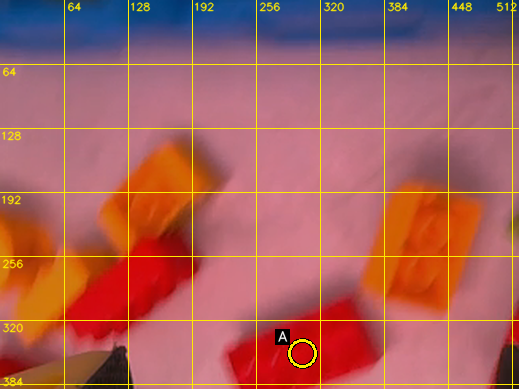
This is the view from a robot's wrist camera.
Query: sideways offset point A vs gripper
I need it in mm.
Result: Left by 2mm
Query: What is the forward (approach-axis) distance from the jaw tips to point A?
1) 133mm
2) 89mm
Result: 1)
